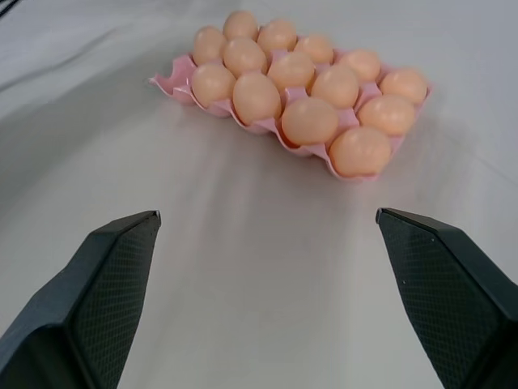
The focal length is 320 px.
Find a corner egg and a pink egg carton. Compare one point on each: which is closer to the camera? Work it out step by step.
Corner egg: pixel (213, 81), depth ~ 26.7 cm
Pink egg carton: pixel (175, 85), depth ~ 30.4 cm
Compare the depths: 26.7 < 30.4
Closer: corner egg
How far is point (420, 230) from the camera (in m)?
0.079
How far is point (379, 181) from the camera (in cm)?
24.9
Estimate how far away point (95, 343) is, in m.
0.061
